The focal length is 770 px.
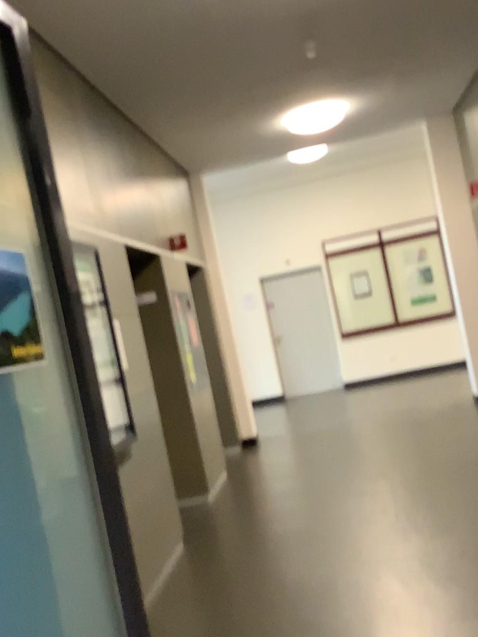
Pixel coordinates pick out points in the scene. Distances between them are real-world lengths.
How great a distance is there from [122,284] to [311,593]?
2160mm

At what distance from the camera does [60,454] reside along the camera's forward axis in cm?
199

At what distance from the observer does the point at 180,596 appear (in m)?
4.09

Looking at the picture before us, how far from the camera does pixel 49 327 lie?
6.73ft

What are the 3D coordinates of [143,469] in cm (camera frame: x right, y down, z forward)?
(-56, 89, 449)

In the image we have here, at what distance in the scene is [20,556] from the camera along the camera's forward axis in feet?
5.47

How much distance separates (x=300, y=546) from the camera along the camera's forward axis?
4551mm

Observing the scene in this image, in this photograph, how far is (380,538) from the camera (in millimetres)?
4384

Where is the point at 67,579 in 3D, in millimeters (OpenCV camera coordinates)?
(-454, 689, 2020)

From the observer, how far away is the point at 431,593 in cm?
350

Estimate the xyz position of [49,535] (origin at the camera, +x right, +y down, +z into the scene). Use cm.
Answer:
(-48, 54, 192)

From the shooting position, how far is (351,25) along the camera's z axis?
487 centimetres

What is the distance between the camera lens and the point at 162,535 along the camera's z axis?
15.0 feet
